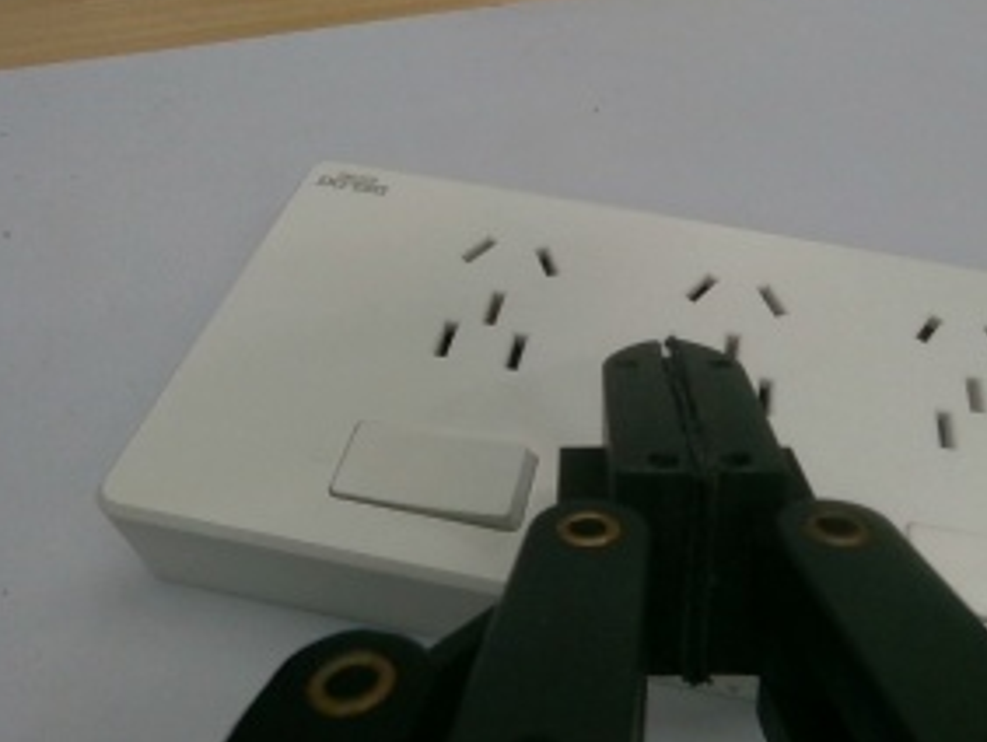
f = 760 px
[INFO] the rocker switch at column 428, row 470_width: 13 mm.
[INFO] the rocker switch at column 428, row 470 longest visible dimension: 30 mm.
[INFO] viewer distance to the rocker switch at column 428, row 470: 117 mm.
